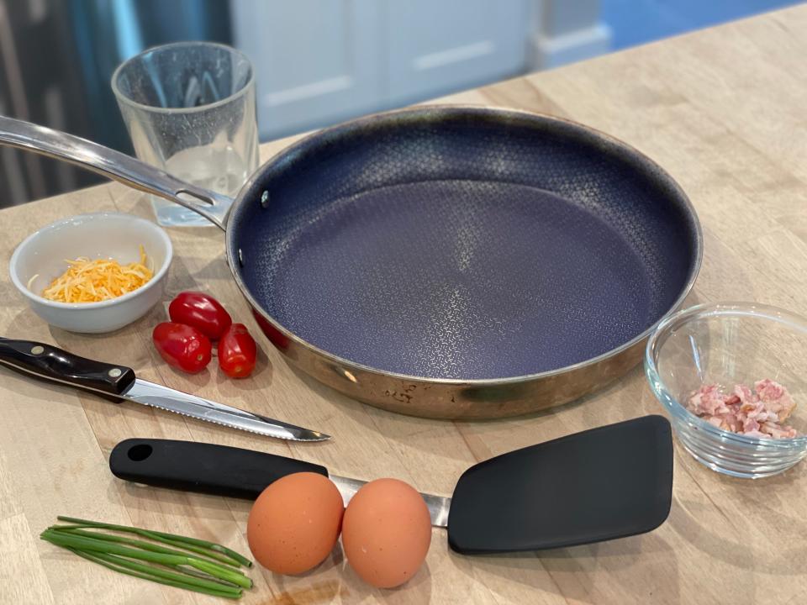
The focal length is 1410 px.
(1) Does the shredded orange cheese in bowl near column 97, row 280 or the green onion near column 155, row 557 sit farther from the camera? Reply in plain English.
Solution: My answer is the shredded orange cheese in bowl.
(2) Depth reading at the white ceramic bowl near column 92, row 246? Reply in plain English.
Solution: Roughly 33.1 inches.
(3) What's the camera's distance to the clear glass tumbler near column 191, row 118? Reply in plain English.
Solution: Depth: 34.3 inches.
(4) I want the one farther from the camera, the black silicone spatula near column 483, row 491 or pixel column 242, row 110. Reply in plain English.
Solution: Pixel column 242, row 110 is more distant.
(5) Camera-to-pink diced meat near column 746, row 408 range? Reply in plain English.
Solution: Roughly 28.4 inches from the viewpoint.
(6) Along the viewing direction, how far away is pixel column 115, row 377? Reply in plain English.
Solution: It's about 29.7 inches away.
